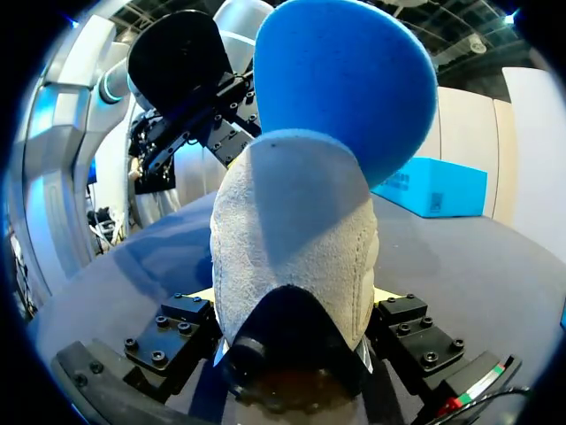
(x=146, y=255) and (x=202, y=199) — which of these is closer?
(x=146, y=255)

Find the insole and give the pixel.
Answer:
[354,88]

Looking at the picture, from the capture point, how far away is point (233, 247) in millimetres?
64

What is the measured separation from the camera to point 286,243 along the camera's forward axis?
0.061 meters

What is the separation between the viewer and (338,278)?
2.43 inches

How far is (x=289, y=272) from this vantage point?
2.35 inches

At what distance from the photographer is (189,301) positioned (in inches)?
2.93

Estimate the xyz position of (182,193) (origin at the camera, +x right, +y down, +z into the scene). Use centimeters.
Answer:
(-128.8, -28.0, 184.3)

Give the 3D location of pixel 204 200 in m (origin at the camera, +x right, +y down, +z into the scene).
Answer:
(-0.300, -0.058, 0.565)

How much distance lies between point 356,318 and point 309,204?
48 millimetres

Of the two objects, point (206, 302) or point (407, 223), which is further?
point (407, 223)

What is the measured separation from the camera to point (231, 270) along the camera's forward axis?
0.208 ft

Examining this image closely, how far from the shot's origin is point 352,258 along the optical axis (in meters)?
0.064

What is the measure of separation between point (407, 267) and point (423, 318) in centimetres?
14.8

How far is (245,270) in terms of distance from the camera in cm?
6.2

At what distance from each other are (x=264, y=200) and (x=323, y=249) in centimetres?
2.6

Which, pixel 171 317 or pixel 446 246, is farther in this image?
pixel 446 246
